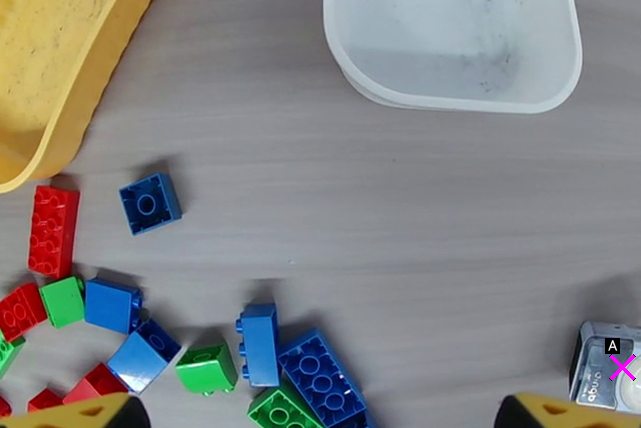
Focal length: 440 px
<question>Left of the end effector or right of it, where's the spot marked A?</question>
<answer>Going by the photo, right.</answer>
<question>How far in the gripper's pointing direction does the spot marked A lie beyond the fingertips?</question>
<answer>About 3.8 inches.</answer>
